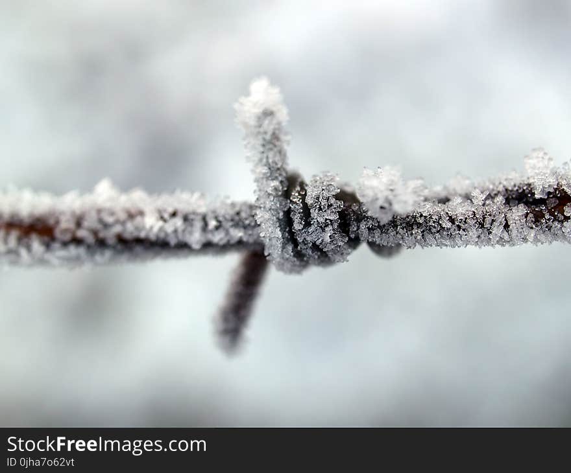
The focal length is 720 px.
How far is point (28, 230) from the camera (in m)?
0.059
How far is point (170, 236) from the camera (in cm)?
6.3
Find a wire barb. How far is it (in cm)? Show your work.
Pixel: (239, 300)
Edges: (224, 349), (256, 252)
Size in pixels = √((256 − 224)² + (349 − 252)²) = 102 px
Real size ≈ 1.2 cm
Depth = focal length × real size ÷ size in pixels = 720 × 1.2 ÷ 102 = 8.5 cm
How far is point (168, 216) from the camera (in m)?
0.063
